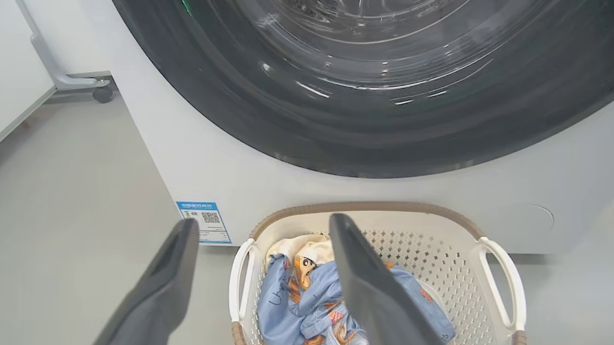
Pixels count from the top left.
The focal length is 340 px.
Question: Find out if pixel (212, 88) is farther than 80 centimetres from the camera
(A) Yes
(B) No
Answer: B

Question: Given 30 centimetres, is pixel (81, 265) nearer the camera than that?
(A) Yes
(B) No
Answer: B

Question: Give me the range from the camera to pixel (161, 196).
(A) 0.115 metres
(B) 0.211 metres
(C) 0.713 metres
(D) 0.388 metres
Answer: C

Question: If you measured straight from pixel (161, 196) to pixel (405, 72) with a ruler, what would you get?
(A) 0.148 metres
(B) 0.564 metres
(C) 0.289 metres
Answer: B

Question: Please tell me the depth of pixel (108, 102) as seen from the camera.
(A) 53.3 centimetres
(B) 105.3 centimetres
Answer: B

